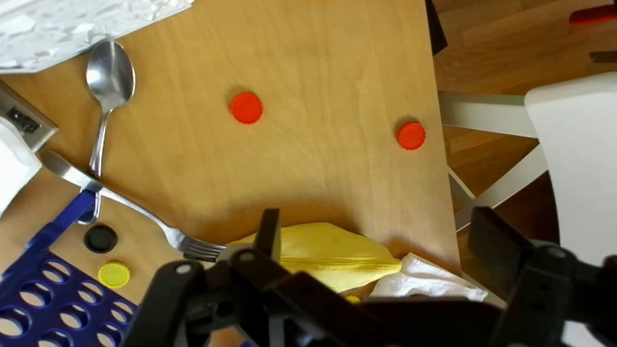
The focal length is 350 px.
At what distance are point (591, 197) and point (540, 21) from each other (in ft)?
4.06

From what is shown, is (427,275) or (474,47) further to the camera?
(474,47)

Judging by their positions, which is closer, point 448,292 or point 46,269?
point 46,269

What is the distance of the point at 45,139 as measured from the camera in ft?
1.12

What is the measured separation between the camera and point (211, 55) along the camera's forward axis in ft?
1.15

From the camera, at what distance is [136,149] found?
1.202 feet

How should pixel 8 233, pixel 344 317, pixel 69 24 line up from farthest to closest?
pixel 8 233 > pixel 69 24 > pixel 344 317

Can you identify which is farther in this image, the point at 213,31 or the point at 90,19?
the point at 213,31

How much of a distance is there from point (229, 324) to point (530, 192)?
165.4 cm

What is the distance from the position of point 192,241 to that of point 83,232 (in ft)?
0.38

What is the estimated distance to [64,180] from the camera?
36.5 centimetres

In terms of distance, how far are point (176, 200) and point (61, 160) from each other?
0.11 m

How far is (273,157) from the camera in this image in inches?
15.30

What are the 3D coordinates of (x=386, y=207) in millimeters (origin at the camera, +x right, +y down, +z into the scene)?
(91, 40, 427)

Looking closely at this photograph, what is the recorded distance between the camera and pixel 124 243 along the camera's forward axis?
1.293ft

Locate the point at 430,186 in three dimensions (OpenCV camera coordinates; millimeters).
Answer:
(144, 13, 426)

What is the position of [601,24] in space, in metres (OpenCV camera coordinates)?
(1.069, -0.554, 1.303)

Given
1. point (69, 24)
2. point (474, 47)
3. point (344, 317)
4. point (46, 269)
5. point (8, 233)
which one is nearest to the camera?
point (344, 317)

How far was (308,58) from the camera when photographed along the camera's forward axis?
36.3cm

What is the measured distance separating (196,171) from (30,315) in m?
0.18

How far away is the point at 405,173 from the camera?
0.42 meters

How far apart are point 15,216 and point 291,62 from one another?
32.9cm

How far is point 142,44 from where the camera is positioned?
0.34 metres
